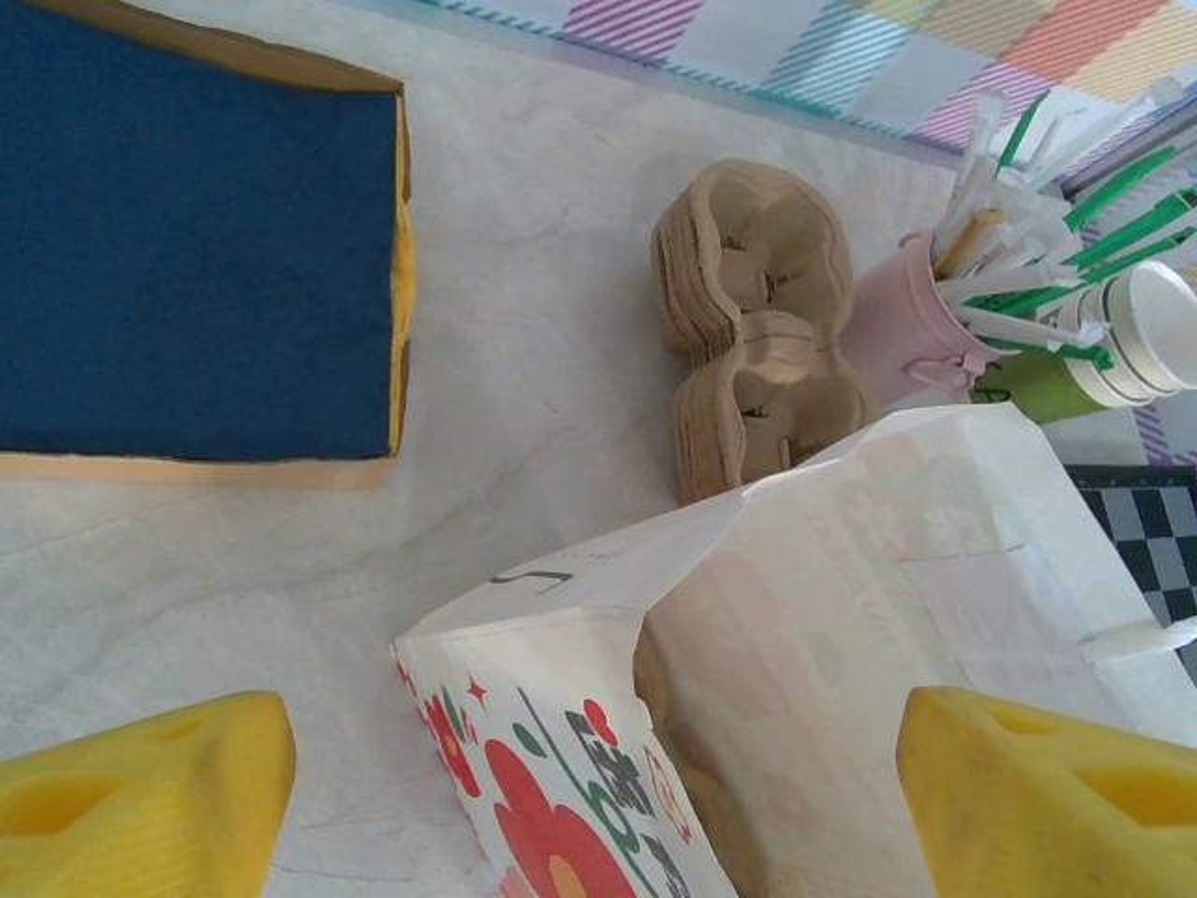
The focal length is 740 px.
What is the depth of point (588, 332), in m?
0.452
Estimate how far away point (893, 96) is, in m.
0.628
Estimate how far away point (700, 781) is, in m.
0.359
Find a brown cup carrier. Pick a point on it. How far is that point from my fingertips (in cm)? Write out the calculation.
Where the fingertips would meet: pixel (594, 729), depth ≈ 9.3 cm
Brown cup carrier: pixel (750, 247), depth ≈ 45.7 cm
Ahead = object depth - fingertip depth = 45.7 - 9.3 = 36.4 cm
Right of the fingertips ≈ 10.1 cm
Down from the fingertips ≈ -16.2 cm
Distance = √(ahead² + right² + down²) = √(36.4² + 10.1² + (-16.2)²) = 41.1 cm
